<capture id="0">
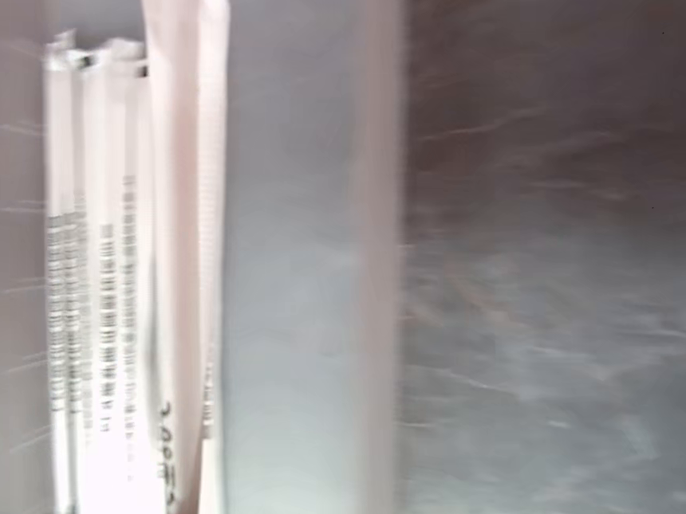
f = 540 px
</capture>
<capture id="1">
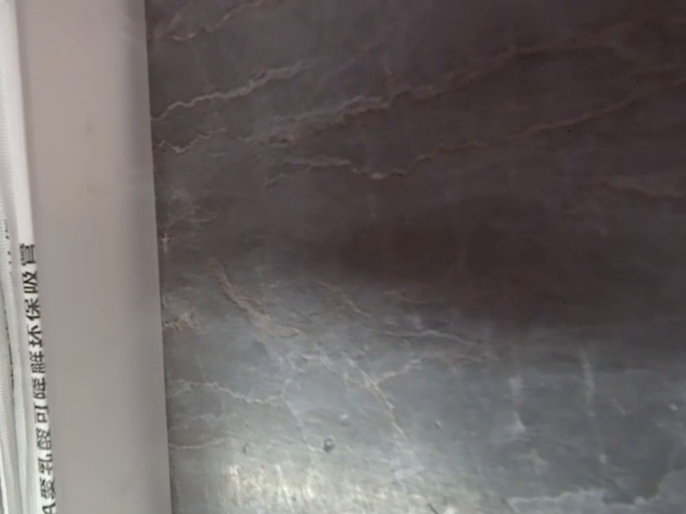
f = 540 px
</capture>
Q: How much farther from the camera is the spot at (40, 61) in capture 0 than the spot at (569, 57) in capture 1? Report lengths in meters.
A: 0.096 m
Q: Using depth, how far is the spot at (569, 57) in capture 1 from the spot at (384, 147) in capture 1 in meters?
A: 0.041 m
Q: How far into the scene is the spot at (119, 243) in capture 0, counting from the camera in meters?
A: 0.226 m
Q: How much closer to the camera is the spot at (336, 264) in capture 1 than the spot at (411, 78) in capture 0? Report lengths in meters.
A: 0.060 m
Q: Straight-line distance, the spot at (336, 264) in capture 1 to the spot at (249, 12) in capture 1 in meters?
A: 0.066 m
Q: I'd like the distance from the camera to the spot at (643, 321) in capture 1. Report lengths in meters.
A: 0.147 m
